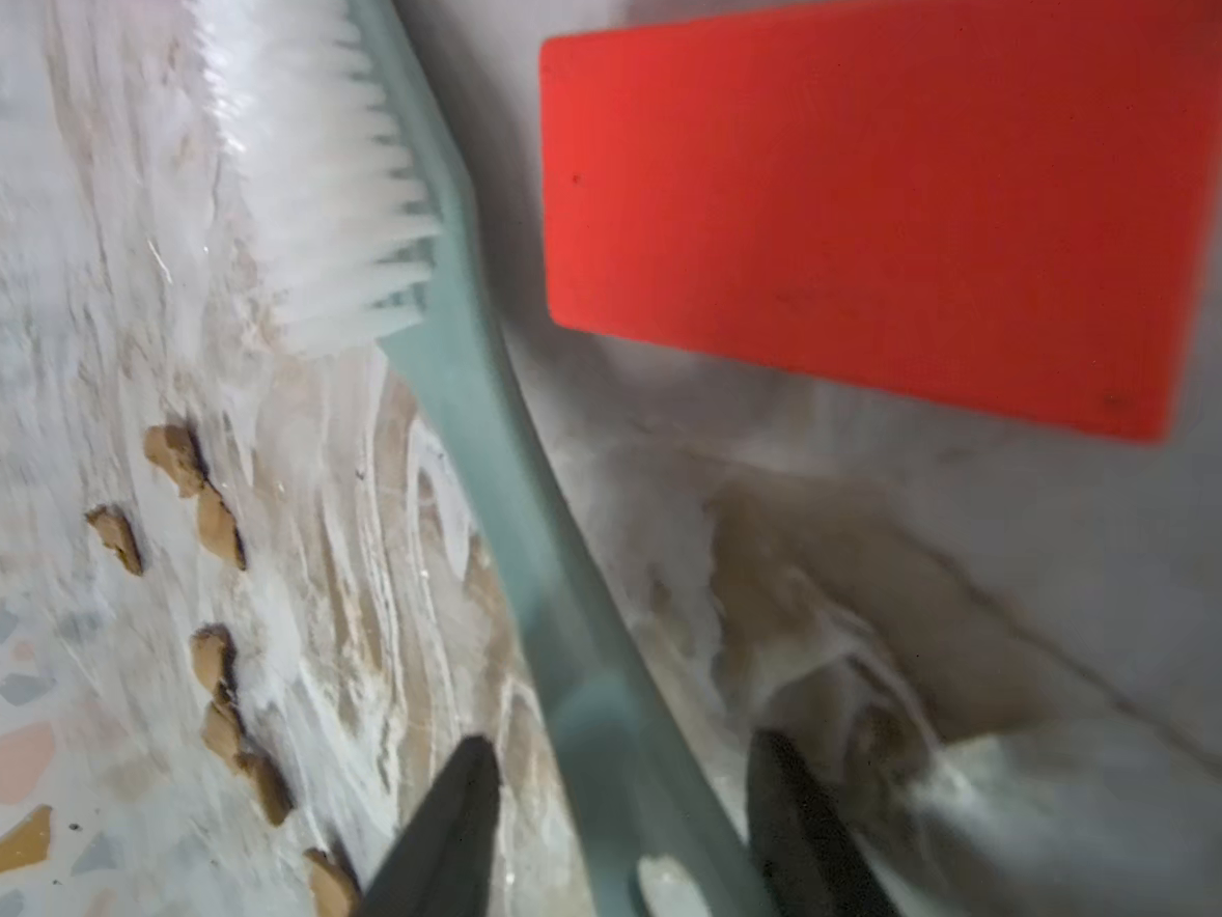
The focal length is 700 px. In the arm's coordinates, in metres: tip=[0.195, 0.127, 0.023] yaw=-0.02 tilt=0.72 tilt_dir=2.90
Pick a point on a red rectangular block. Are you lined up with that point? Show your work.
Red rectangular block: pixel (884, 188)
Going straight down, the gripper lands at: (629, 772)
Gap right in the picture ≈ 0.026 m
Gap up in the picture ≈ 0.074 m
Picture right, in the arm's axes = (cos(yaw), sin(yaw)) = (cos(-0.02), sin(-0.02)) = (1.000, -0.020)
Picture up, in the arm's axes = (-sin(yaw), cos(yaw)) = (0.020, 1.000)
Move = gap right × picture right + gap up × picture up = 0.026 × (1.000, -0.020) + 0.074 × (0.020, 1.000) = (0.027, 0.073) m
New position = tip + move = (0.195, 0.127) + (0.027, 0.073) = (0.222, 0.200) m
Distance to move = √(0.027² + 0.073²) = 0.078 m
Lined up (within 0.02 m)? 0.078 ≥ 0.02, so no
